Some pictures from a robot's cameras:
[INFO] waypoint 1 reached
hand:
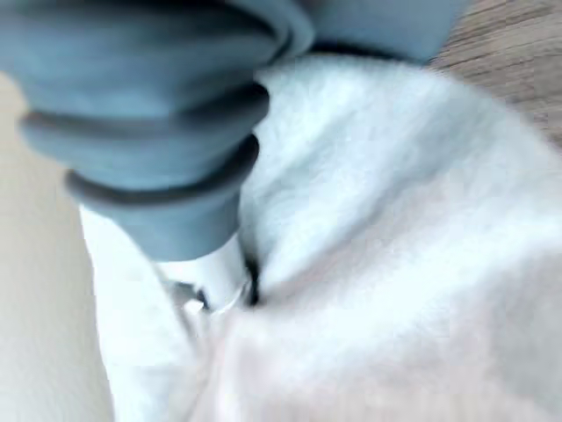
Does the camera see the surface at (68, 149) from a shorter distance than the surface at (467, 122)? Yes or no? yes
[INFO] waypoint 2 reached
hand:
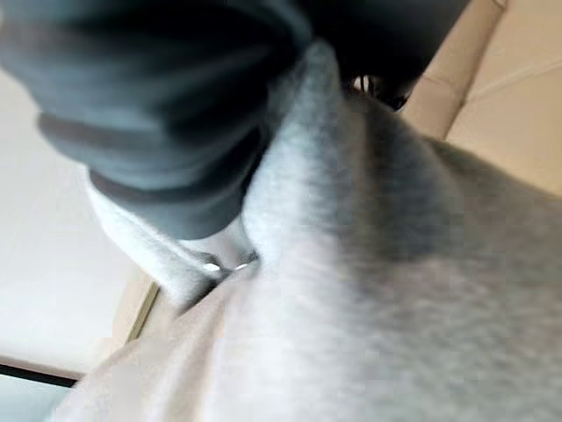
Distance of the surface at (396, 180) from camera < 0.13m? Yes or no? yes
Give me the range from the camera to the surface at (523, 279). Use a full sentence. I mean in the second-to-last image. Along the camera's viewing axis, the surface at (523, 279) is 0.075m out.
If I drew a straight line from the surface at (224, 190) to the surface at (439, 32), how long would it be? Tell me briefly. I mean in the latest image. Straight-line distance, the surface at (224, 190) to the surface at (439, 32): 0.062m.
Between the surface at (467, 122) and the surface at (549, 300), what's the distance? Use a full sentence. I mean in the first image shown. The distance of the surface at (467, 122) from the surface at (549, 300) is about 0.051m.
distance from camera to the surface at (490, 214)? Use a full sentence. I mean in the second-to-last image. The image puts the surface at (490, 214) at a depth of 0.074m.
